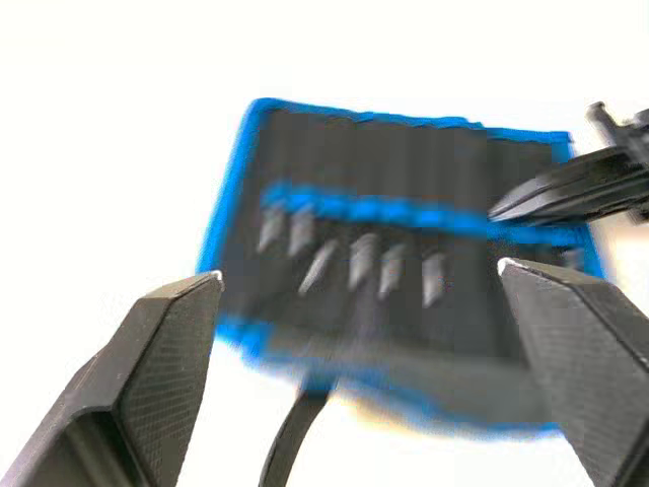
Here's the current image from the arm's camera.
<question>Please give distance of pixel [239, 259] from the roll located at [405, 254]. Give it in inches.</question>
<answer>Approx. 3.4 in</answer>
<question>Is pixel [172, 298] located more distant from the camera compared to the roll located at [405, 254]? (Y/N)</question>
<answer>N</answer>
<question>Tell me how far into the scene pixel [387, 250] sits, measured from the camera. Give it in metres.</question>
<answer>Approx. 0.210 m</answer>
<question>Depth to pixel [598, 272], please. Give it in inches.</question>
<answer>Approx. 8.3 in</answer>
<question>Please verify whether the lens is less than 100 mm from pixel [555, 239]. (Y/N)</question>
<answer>N</answer>
